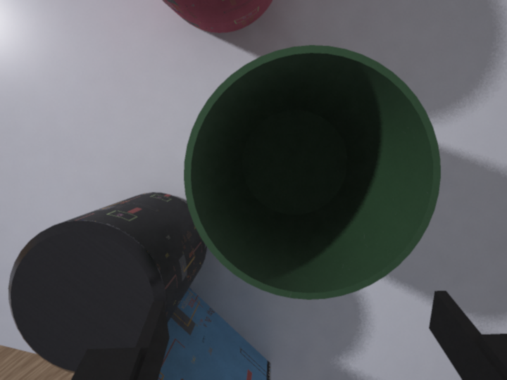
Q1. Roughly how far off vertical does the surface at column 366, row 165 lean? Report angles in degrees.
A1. about 7 degrees

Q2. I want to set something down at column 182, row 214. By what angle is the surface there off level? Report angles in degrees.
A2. about 90 degrees

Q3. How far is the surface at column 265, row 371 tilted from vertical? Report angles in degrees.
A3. about 0 degrees

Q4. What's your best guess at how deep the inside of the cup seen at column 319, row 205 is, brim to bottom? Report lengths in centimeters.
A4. about 11.6 cm

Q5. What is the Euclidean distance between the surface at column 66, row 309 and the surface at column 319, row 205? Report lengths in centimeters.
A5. about 16.4 cm

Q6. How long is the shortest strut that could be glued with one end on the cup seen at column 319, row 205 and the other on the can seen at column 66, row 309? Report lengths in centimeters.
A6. about 2.9 cm

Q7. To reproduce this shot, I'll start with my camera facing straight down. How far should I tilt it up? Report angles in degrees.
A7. about 8 degrees

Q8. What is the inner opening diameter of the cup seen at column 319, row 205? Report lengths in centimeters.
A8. about 9.1 cm

